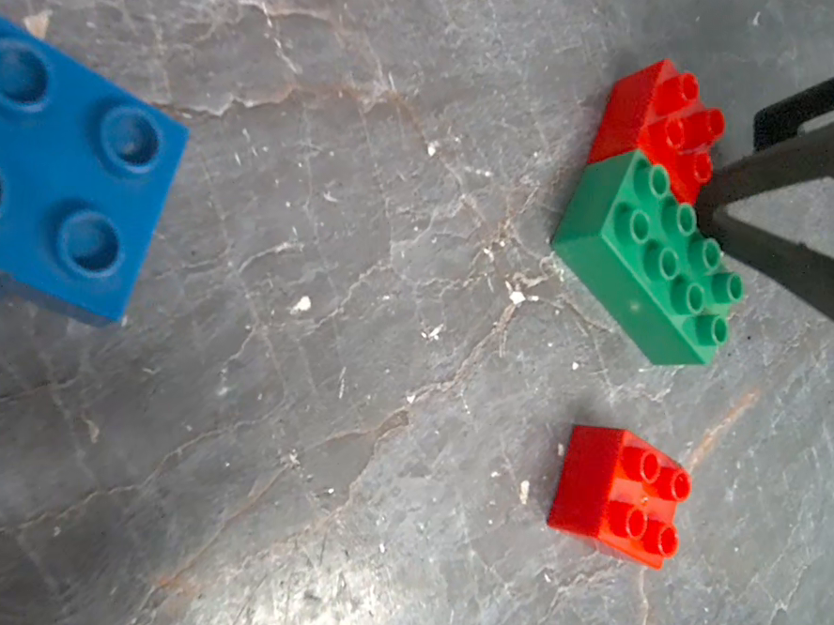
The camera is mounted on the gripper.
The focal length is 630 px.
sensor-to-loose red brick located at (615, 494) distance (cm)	18.2
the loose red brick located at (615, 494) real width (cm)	3.7
